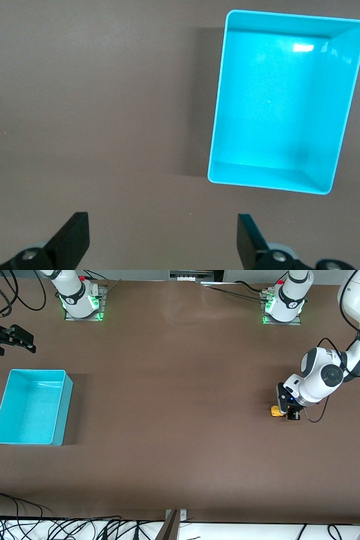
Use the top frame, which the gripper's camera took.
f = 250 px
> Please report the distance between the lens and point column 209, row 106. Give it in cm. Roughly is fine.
Somewhere near 57 cm.
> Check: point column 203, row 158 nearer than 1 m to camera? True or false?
True
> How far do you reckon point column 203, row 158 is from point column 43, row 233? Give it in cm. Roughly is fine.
They're about 47 cm apart.
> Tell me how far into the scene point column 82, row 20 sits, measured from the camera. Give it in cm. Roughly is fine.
It's roughly 55 cm from the lens.
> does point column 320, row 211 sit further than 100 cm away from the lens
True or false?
False
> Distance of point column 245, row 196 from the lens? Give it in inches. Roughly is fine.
Around 24 in.
